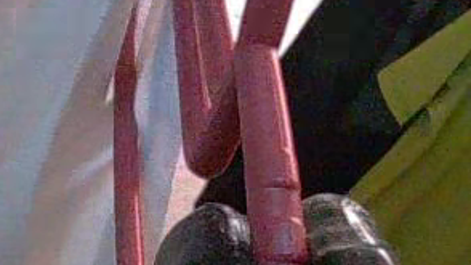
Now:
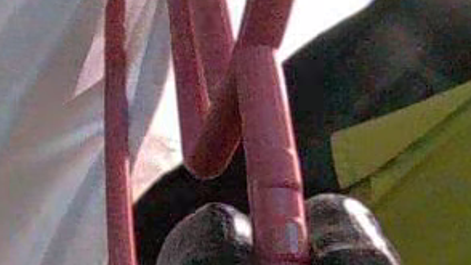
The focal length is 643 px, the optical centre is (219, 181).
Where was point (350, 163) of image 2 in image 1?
[401, 98]
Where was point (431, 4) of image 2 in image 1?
out of view
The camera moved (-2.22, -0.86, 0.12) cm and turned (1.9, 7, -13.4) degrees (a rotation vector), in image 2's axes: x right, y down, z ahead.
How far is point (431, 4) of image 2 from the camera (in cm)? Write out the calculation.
Same point in image 1: out of view, so can't triangulate
Depth by eye ≈ 79.0 cm
